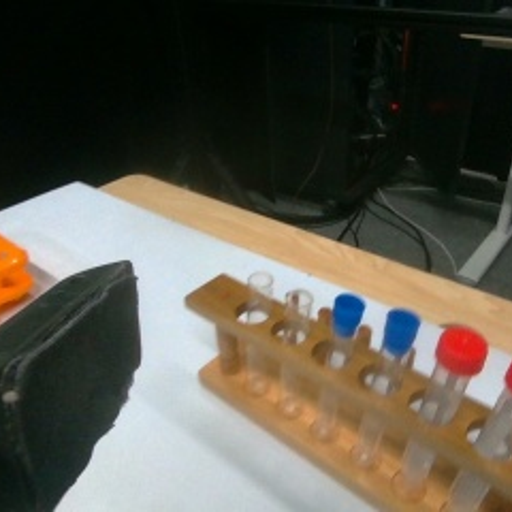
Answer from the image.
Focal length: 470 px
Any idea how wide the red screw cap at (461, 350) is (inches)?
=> 0.8
